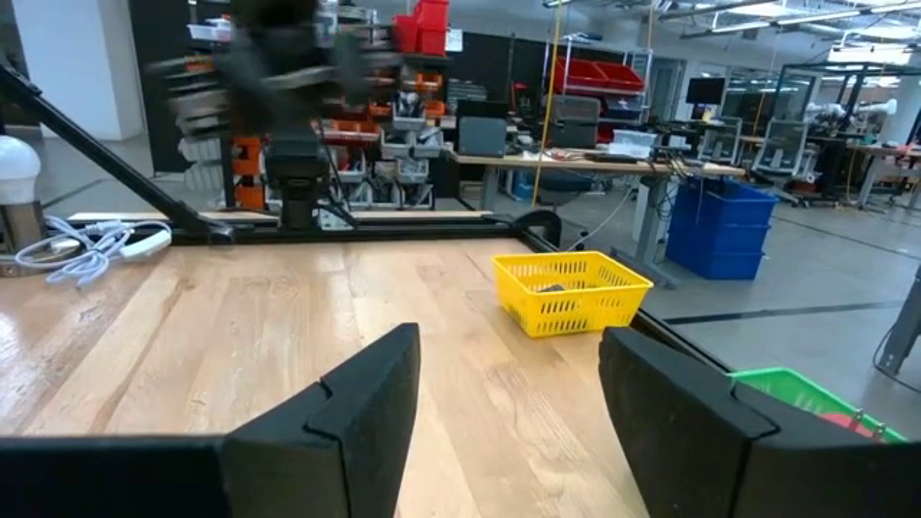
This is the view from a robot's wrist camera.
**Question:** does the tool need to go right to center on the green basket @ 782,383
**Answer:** Yes

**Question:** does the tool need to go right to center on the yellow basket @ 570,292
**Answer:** Yes

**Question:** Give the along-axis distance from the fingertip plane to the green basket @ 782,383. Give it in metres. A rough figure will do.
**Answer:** The green basket @ 782,383: 0.19 m.

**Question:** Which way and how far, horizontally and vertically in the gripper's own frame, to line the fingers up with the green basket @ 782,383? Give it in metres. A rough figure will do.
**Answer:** The in-plane displacement from the gripper axis to the green basket @ 782,383 amounts to 0.23 m to the right and 0.15 m down.

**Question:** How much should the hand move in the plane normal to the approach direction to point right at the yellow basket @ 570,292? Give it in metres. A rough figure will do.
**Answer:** Move the gripper 0.10 m to the right and 0.14 m down.

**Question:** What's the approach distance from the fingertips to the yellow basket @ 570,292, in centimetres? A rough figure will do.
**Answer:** About 33 cm along the axis.

